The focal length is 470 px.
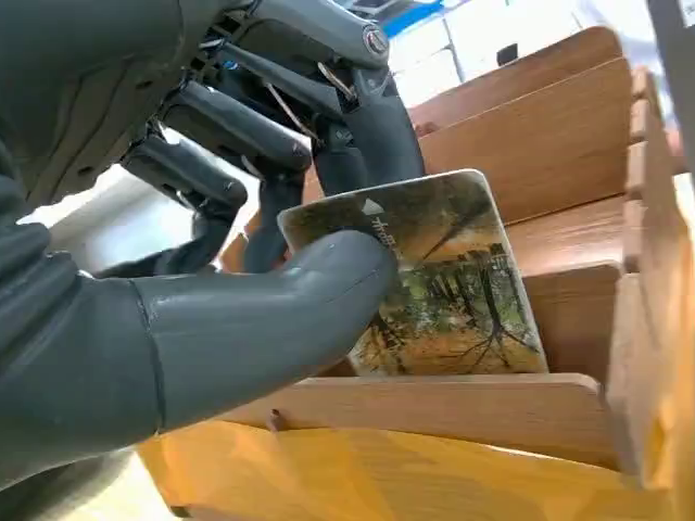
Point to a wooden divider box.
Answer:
(553, 140)

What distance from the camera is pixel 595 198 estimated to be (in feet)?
0.61

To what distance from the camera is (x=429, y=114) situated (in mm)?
227

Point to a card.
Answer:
(454, 293)

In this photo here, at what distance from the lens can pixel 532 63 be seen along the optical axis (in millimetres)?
196

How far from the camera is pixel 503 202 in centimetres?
20.2
